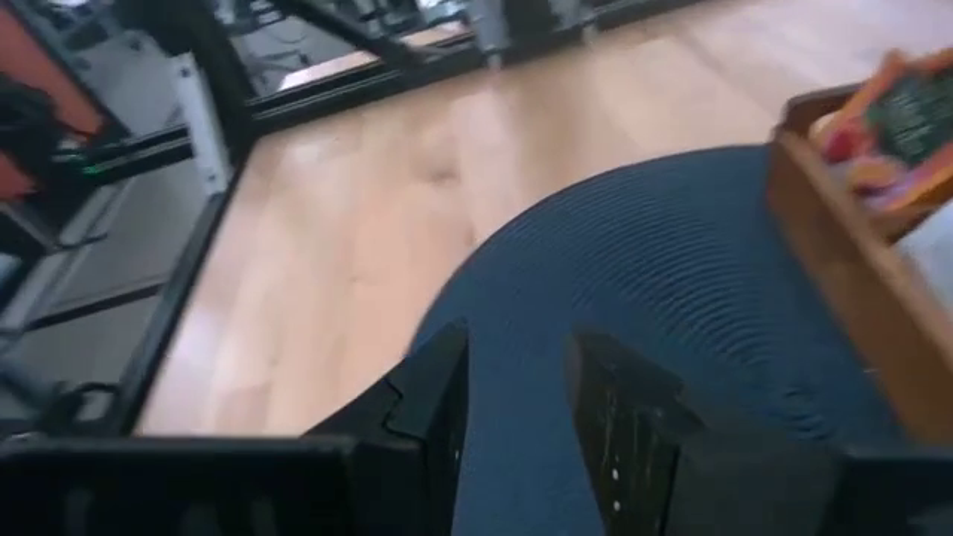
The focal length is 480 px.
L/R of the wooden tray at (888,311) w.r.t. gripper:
right
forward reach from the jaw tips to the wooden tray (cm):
7.6
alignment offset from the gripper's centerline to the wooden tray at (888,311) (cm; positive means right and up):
(15.2, -2.8)
